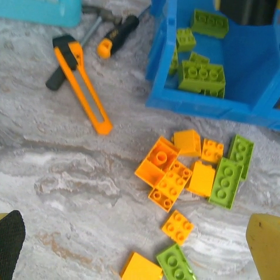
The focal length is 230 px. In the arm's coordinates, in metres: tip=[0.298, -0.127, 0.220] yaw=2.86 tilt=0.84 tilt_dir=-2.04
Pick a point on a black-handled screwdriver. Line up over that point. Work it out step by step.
Black-handled screwdriver: pixel (118, 35)
Spot straight below the gripper: (98, 229)
Gap right in the picture ≈ 0.014 m
Gap up in the picture ≈ 0.274 m
Picture right, in the arm's axes = (cos(yaw), sin(yaw)) = (cos(2.86), sin(2.86)) = (-0.961, 0.278)
Picture up, in the arm's axes = (-sin(yaw), cos(yaw)) = (-0.278, -0.961)
Move = gap right × picture right + gap up × picture up = 0.014 × (-0.961, 0.278) + 0.274 × (-0.278, -0.961) = (-0.090, -0.259) m
Target = tip + move = (0.298, -0.127) + (-0.090, -0.259) = (0.208, -0.386) m
Length of the move = √((-0.090)² + (-0.259)²) = 0.274 m
Lined up to begin with (within 0.02 m)? 0.274 ≥ 0.02, so no
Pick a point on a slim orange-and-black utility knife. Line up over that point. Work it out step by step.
Slim orange-and-black utility knife: pixel (80, 81)
Spot straight below the gripper: (98, 229)
Gap right in the picture ≈ -0.037 m
Gap up in the picture ≈ 0.191 m
Picture right, in the arm's axes = (cos(yaw), sin(yaw)) = (cos(2.86), sin(2.86)) = (-0.961, 0.278)
Picture up, in the arm's axes = (-sin(yaw), cos(yaw)) = (-0.278, -0.961)
Move = gap right × picture right + gap up × picture up = -0.037 × (-0.961, 0.278) + 0.191 × (-0.278, -0.961) = (-0.018, -0.194) m
Target = tip + move = (0.298, -0.127) + (-0.018, -0.194) = (0.280, -0.321) m
Length of the move = √((-0.018)² + (-0.194)²) = 0.195 m
Lined up to begin with (within 0.02 m)? 0.195 ≥ 0.02, so no
